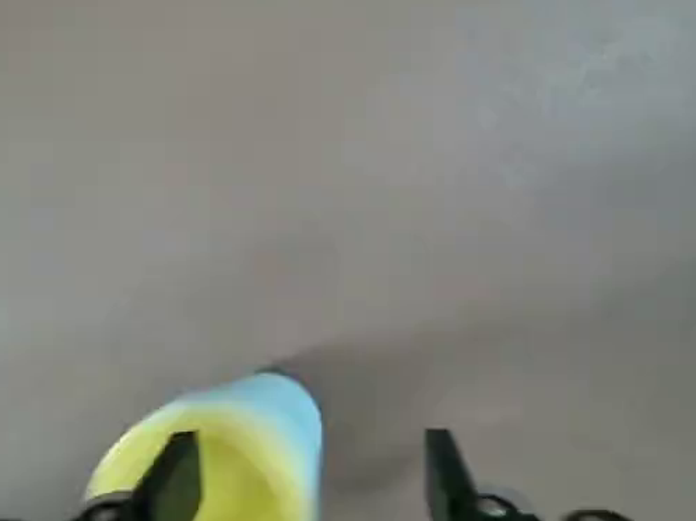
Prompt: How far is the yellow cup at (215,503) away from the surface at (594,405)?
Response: About 19.3 centimetres.

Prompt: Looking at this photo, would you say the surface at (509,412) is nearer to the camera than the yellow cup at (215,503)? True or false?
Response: False

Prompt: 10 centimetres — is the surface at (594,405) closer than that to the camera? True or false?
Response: False

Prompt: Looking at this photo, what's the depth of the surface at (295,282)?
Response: Somewhere near 28.1 centimetres.

